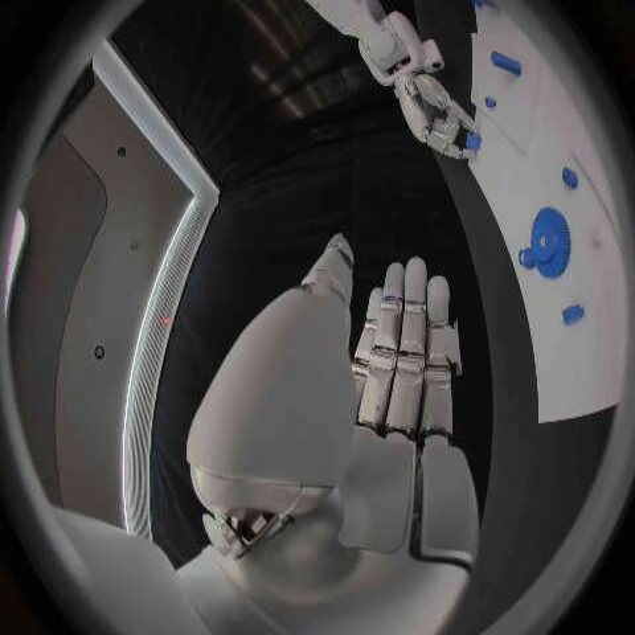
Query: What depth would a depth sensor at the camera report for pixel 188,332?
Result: about 1019 mm
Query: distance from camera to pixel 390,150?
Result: about 835 mm
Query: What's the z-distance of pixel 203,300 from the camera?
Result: about 1053 mm
